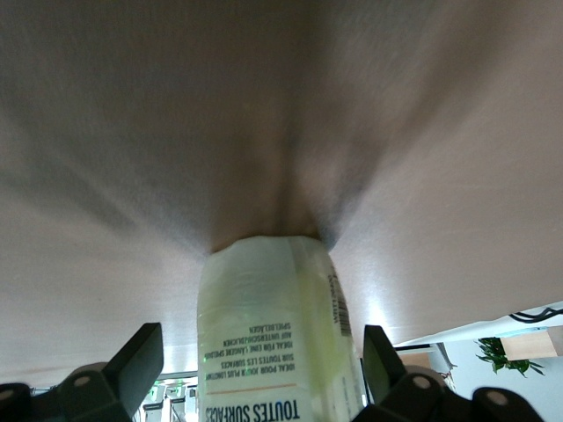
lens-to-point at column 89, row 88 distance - 7.4 cm
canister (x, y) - column 273, row 334
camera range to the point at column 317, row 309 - 14.3 cm
